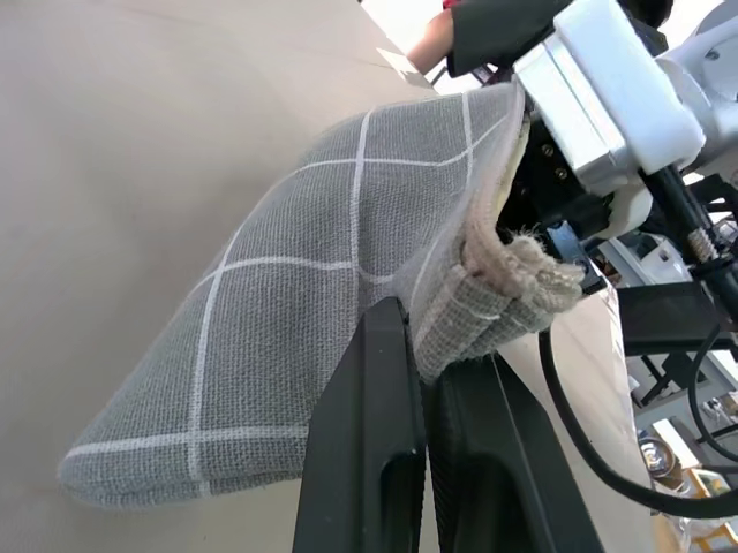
Could you estimate how far the spot at pixel column 486, row 226 is from the camera, in centimeters?
Around 6.1 centimetres.
What depth would a depth sensor at the camera report for the grey plaid pouch seen at column 311, row 347, in centimeters?
Around 10.0 centimetres.
So which is further, the spot at pixel column 241, row 174 or the spot at pixel column 664, row 160?
The spot at pixel column 241, row 174.
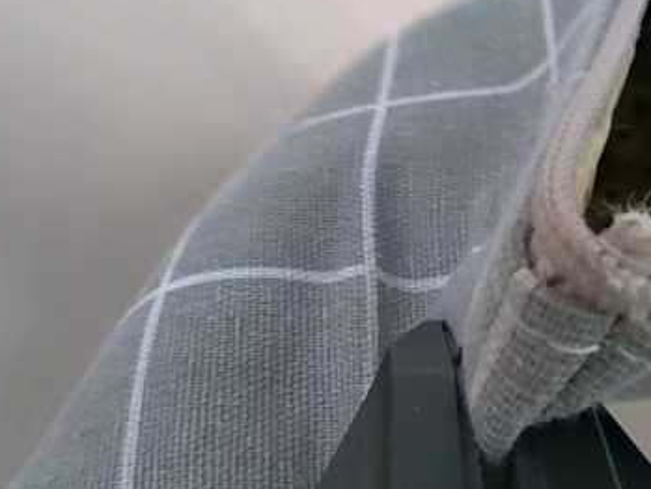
Could you estimate how far the pouch seen at column 362, row 308 is from the camera, in centimeters?
Around 10.9 centimetres.
What depth would a depth sensor at the camera report for the spot at pixel column 256, row 12, in centimeters?
Around 30.9 centimetres.
So which is further, the spot at pixel column 398, row 432 or the spot at pixel column 316, row 450?
The spot at pixel column 316, row 450.
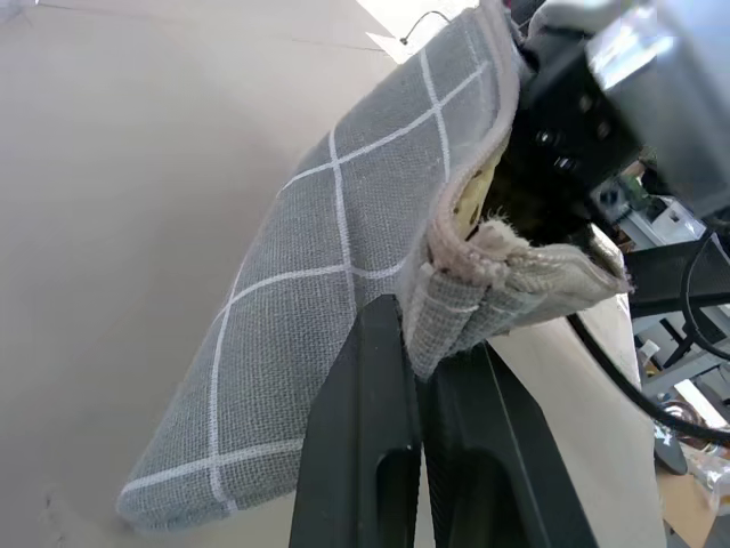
Could you estimate how far the spot at pixel column 364, row 112 is from the camera, in centimeters?
Around 14.6 centimetres.
What depth would a depth sensor at the camera report for the grey plaid pouch seen at column 342, row 309, in centimeters?
Around 10.8 centimetres.
So which is further, the spot at pixel column 303, row 364 or the spot at pixel column 338, row 357?
The spot at pixel column 303, row 364.
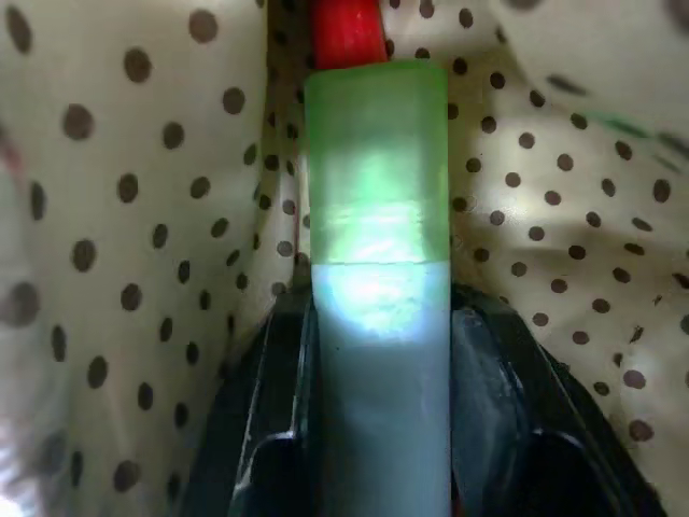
Could you estimate how far the red marker seen at column 347, row 31 is from the camera, in centimeters?
Around 8.3 centimetres.
What depth would a depth sensor at the camera report for the spot at pixel column 207, row 351, in centimeters?
Around 7.9 centimetres.
